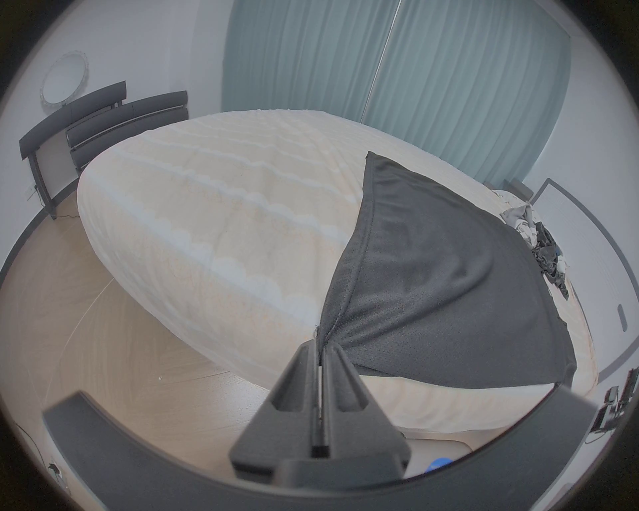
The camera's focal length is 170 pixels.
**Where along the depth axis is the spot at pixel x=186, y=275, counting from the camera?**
Roughly 4.3 inches

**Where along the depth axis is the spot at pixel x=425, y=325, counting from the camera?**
Roughly 4.4 inches

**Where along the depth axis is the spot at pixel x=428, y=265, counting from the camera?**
Roughly 5.7 inches

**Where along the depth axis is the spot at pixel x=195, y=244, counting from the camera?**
Roughly 4.6 inches

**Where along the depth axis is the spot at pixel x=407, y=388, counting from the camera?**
Roughly 3.7 inches

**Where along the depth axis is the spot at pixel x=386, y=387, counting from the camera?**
Roughly 3.7 inches

